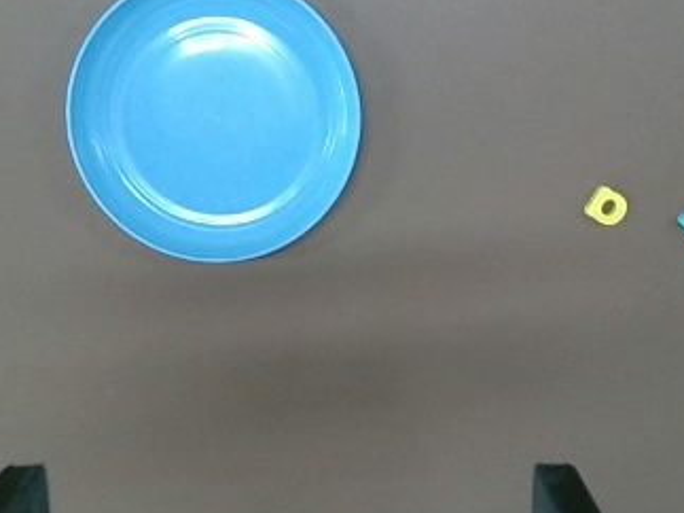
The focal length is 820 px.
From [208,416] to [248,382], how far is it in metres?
0.040

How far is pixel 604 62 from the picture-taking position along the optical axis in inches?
22.01

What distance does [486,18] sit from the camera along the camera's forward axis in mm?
552

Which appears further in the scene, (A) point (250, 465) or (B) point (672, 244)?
(A) point (250, 465)

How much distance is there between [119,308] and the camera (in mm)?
600

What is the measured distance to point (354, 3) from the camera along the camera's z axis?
550 mm

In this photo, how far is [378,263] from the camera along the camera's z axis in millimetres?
592

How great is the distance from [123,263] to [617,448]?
1.270ft

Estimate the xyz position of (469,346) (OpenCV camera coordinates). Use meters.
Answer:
(0.092, 0.064, 0.606)

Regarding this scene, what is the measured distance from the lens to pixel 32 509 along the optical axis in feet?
0.490

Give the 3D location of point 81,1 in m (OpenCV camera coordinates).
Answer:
(-0.179, -0.176, 0.550)

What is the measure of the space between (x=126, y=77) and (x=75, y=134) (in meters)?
0.052

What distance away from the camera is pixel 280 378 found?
0.612 meters

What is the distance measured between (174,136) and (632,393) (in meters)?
0.380

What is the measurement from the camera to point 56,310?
0.600 m

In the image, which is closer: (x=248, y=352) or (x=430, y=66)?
(x=430, y=66)

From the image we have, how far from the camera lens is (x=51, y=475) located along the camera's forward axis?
629 millimetres

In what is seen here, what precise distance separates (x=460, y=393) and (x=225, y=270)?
194mm

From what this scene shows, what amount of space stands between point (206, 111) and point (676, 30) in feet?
1.086

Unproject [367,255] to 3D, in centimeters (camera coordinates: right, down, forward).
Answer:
(1.8, -0.2, 59.0)

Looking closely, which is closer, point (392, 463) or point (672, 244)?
point (672, 244)
